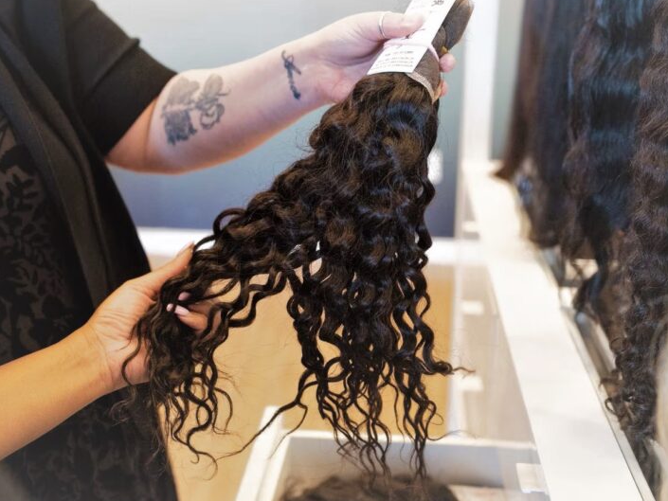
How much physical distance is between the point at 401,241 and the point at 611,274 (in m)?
0.38

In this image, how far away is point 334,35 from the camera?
0.59 m

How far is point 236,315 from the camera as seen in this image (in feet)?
1.84

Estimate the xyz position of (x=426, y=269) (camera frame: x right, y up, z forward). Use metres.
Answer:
(0.09, -0.02, 0.69)

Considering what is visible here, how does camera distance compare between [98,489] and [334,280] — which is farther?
[98,489]

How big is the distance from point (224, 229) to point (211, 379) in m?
0.13

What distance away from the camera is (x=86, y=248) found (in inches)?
23.7

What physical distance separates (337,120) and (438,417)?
0.31 metres

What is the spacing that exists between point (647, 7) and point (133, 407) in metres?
0.57

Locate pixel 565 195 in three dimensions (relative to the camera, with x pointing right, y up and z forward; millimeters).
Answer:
(305, 73, 951)

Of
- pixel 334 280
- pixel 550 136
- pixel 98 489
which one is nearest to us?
pixel 334 280

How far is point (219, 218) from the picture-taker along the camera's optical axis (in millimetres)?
571

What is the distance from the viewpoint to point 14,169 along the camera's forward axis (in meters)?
0.55

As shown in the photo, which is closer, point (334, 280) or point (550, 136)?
point (334, 280)

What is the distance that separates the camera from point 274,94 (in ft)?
2.05

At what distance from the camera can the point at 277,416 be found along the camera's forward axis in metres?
0.64

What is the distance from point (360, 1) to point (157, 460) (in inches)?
18.0

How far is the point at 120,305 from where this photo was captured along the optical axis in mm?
573

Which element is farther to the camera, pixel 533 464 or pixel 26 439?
pixel 533 464

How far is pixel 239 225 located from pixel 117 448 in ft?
0.81

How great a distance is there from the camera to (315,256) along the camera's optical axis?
522 mm

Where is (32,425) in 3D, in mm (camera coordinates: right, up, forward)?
(-231, -134, 549)

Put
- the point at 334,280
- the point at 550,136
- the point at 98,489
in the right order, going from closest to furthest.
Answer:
the point at 334,280 < the point at 98,489 < the point at 550,136
